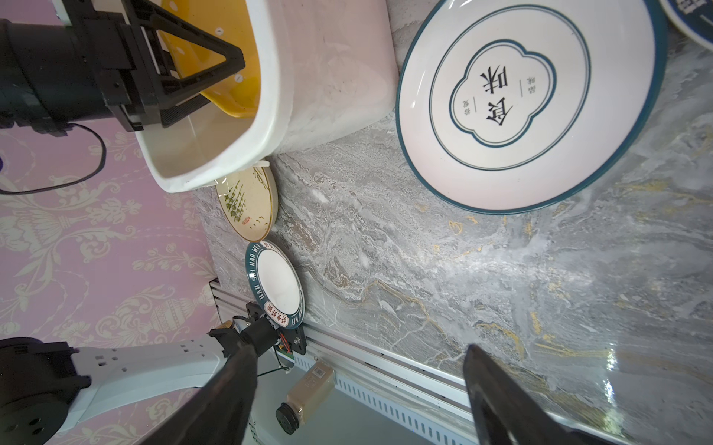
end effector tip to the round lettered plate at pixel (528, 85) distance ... 22.8 centimetres
